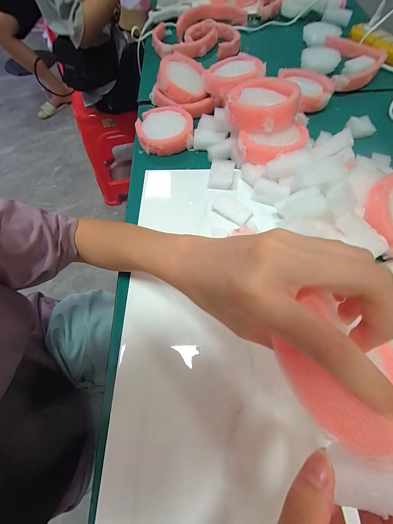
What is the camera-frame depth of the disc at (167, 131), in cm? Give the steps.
Edge pixels: (135, 130), (193, 130)
Actual size parallel to the image plane ≈ 10.3 cm
Size in pixels = 193 − 135 = 58 px
Focal length ≈ 220 px
Depth = focal length × actual size ÷ size in pixels = 220 × 10.3 ÷ 58 = 39.1 cm
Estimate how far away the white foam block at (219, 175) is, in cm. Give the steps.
Edge pixels: (221, 159), (221, 190)
Actual size parallel to the image plane ≈ 4.6 cm
Size in pixels = 190 − 159 = 31 px
Depth = focal length × actual size ÷ size in pixels = 220 × 4.6 ÷ 31 = 32.6 cm
